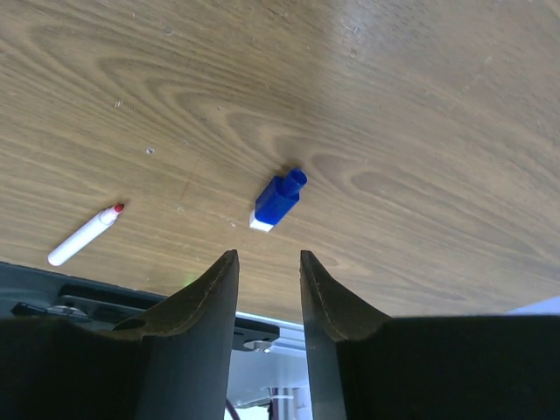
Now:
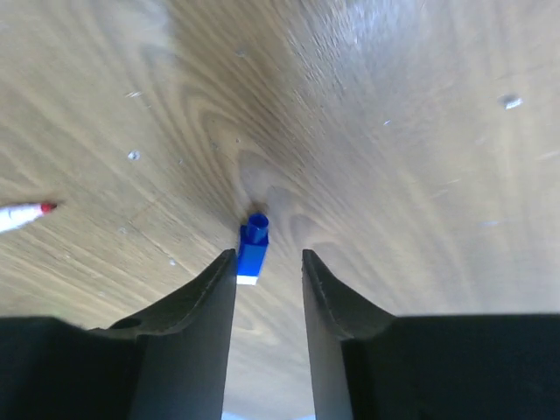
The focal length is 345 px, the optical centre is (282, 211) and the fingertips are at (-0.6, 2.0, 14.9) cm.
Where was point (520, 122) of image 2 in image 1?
out of view
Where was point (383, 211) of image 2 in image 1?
[411, 123]
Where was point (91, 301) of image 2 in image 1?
[193, 265]
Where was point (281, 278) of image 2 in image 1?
[338, 216]
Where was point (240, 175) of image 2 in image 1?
[240, 137]
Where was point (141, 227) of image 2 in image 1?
[191, 203]
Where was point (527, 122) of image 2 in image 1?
out of view
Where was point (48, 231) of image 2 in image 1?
[134, 222]
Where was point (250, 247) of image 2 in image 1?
[284, 200]
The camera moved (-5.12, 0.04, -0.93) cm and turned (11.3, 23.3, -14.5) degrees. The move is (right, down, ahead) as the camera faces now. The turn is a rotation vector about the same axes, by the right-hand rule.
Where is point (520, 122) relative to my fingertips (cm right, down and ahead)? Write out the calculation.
In image 1: out of view, so can't triangulate
Depth ~ 13.3 cm
Right of the camera = (x - centre x) * depth / focal length = (520 - 282) * 13.3 / 345 = 9.2 cm
Down from the camera = (y - centre y) * depth / focal length = (122 - 211) * 13.3 / 345 = -3.4 cm
Offset = (right, down, depth) - fingertips = (9.2, -3.4, 13.3) - (-0.6, 2.0, 14.9) = (9.8, -5.4, -1.6) cm
Is that point where the fingertips would close? no
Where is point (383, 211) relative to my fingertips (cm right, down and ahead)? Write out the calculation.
In image 1: (411, 123)
Lens distortion: small
Without the rotation = (411, 123) rotated by (-11.3, -23.3, 14.5) degrees = (273, 211)
Disparity in x = 273 - 383 = -110 px
Pixels from centre = 273 - 282 = -9 px
Depth = (focal length * move right - pixels from centre * move ahead) / disparity = (345 * (-5.12) - (-9) * (-0.93)) / (-110) = (-1766.4 - 8.37) / (-110) = -1774.77 / (-110) = 16.1 cm
Right of the camera = (x - centre x) * depth / focal length = (383 - 282) * 16.1 / 345 = 4.7 cm
Down from the camera = (y - centre y) * depth / focal length = (211 - 211) * 16.1 / 345 = 0.0 cm
Offset = (right, down, depth) - fingertips = (4.7, 0.0, 16.1) - (-0.6, 2.0, 14.9) = (5.3, -2.0, 1.2) cm
Is that point where the fingertips would close? no
